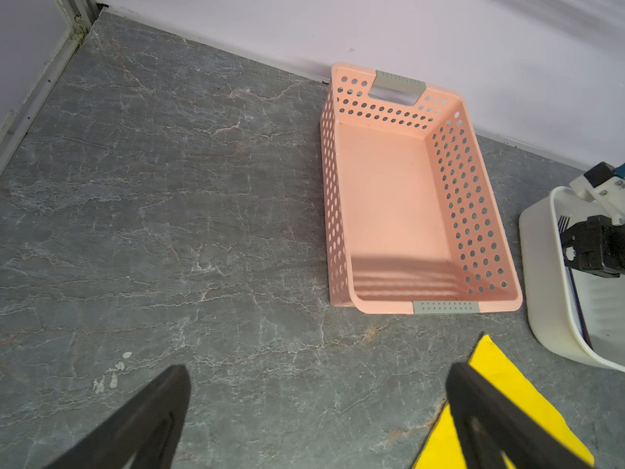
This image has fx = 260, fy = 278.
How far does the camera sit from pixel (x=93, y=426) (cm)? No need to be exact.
23 centimetres.
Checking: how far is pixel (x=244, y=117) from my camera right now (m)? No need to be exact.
Maybe 0.37 metres.
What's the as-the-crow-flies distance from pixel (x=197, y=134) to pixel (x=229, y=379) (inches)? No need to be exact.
Approximately 11 inches.
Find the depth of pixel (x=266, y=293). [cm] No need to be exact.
Roughly 30 centimetres from the viewpoint.
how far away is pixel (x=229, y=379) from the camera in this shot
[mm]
Roughly 266 millimetres from the viewpoint.
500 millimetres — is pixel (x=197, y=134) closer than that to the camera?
Yes.
